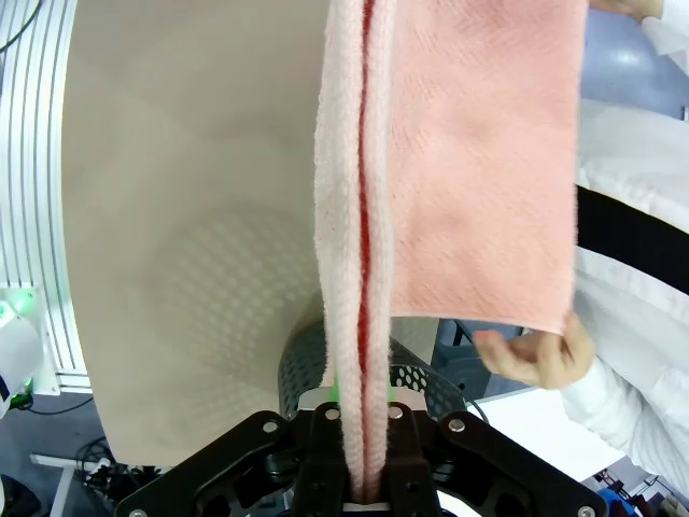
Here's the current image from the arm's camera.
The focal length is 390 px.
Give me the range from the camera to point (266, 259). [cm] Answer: 54.2 cm
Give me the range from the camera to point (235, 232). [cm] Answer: 51.8 cm
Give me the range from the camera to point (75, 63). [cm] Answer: 37.7 cm
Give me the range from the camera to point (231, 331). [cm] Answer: 56.1 cm
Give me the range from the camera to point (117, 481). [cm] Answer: 144.5 cm
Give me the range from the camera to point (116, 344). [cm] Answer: 51.2 cm
